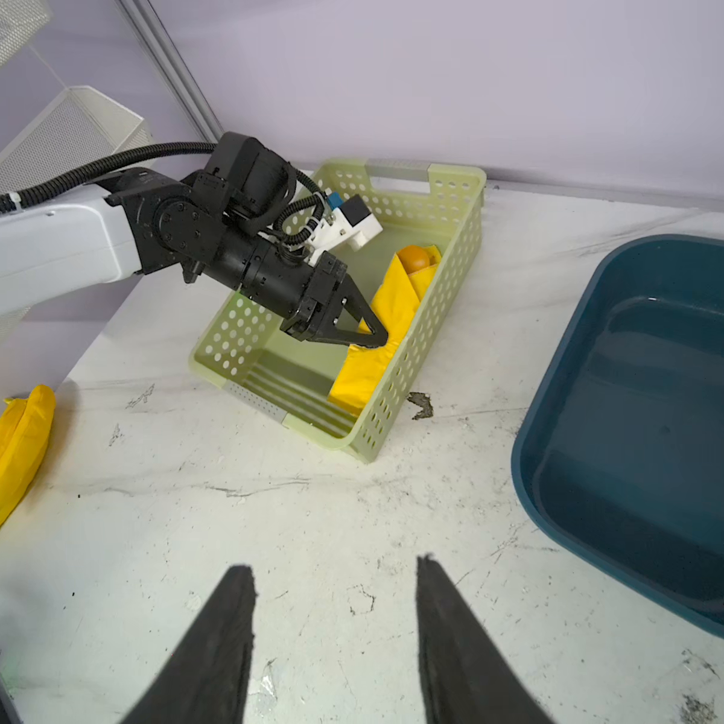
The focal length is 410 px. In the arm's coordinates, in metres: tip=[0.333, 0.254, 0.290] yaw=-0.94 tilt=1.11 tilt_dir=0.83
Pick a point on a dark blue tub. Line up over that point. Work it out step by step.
Dark blue tub: at (703, 448)
Where the gripper would land: (457, 627)
Gap right in the image ≈ 0.195 m
Gap up in the image ≈ 0.097 m
Image right, in the arm's axes = (cos(yaw), sin(yaw)) = (cos(-0.94), sin(-0.94)) = (0.590, -0.808)
Image up, in the arm's axes = (-sin(yaw), cos(yaw)) = (0.808, 0.590)
Move = gap right × image right + gap up × image up = 0.195 × (0.590, -0.808) + 0.097 × (0.808, 0.590) = (0.193, -0.100) m
Goal = tip + move = (0.333, 0.254) + (0.193, -0.100) = (0.526, 0.154) m
Length of the move = √(0.193² + (-0.100)²) = 0.217 m
Already lined up (within 0.02 m)? 0.217 ≥ 0.02, so no
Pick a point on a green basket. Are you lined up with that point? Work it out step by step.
Green basket: at (276, 370)
Where the gripper would land: (457, 627)
Gap right in the image ≈ -0.161 m
Gap up in the image ≈ 0.241 m
Image right, in the arm's axes = (cos(yaw), sin(yaw)) = (cos(-0.94), sin(-0.94)) = (0.590, -0.808)
Image up, in the arm's axes = (-sin(yaw), cos(yaw)) = (0.808, 0.590)
Move = gap right × image right + gap up × image up = -0.161 × (0.590, -0.808) + 0.241 × (0.808, 0.590) = (0.100, 0.272) m
Goal = tip + move = (0.333, 0.254) + (0.100, 0.272) = (0.433, 0.526) m
Length of the move = √(0.100² + 0.272²) = 0.290 m
Lined up (within 0.02 m)? 0.290 ≥ 0.02, so no
